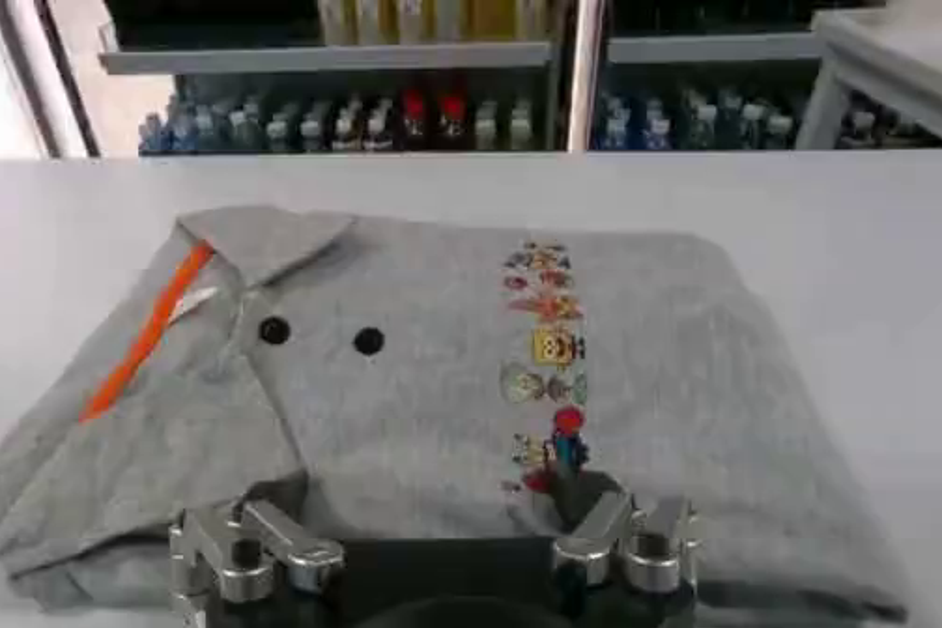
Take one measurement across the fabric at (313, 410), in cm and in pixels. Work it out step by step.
Physical size ≈ 32.2 cm
Opposite edges: (39, 402), (821, 426)
Size in the image = √((821 − 39)² + (426 − 402)²) = 782 px
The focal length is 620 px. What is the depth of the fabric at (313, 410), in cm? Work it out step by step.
Depth = focal length × physical size / size in the image = 620 × 32.2 / 782 = 25.5 cm
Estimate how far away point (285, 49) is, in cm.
116.0
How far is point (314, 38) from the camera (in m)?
1.176
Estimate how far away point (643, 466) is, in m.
0.225
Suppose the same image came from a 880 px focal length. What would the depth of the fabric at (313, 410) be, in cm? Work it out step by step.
Depth = focal length × physical size / size in the image = 880 × 32.2 / 782 = 36.2 cm
